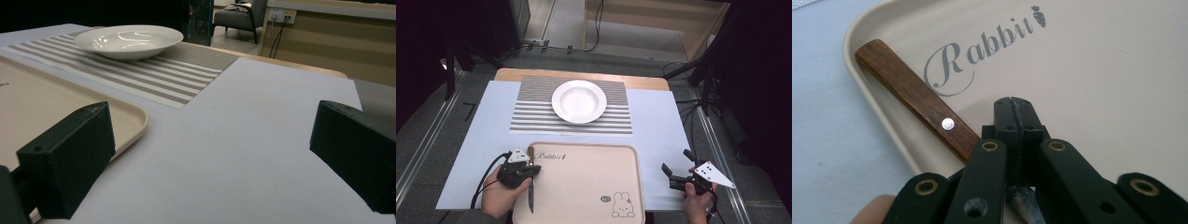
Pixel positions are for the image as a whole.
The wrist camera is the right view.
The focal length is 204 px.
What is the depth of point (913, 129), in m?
0.106
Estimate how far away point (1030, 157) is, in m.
0.081
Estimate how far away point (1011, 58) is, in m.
0.132
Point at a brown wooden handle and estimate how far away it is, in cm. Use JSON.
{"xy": [908, 93], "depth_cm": 10.3}
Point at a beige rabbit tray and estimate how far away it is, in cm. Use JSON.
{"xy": [1095, 70], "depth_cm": 14.0}
